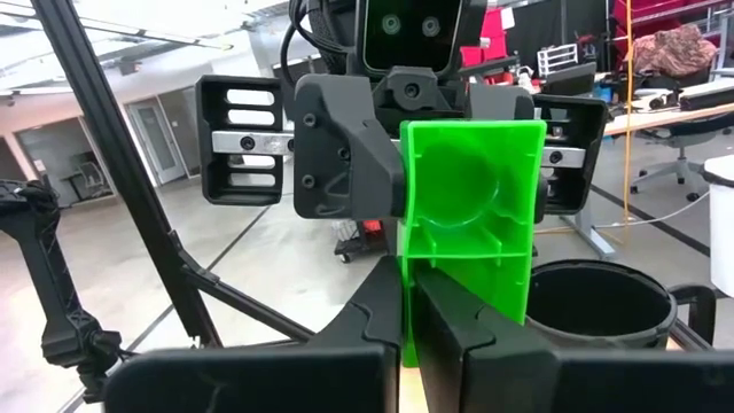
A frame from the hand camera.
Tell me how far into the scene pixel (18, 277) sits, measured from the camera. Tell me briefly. Maybe 4.11 m.
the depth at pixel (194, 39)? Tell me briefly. Around 4.56 m.
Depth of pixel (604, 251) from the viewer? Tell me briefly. Somewhere near 2.14 m.
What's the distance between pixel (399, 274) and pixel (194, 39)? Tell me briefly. 5.40 m
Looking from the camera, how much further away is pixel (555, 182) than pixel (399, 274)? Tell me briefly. Around 0.10 m, I think.
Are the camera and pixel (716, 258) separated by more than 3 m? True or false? false
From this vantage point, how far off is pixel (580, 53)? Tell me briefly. About 3.98 m from the camera.
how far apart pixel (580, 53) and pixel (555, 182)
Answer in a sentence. They're about 4.70 m apart.
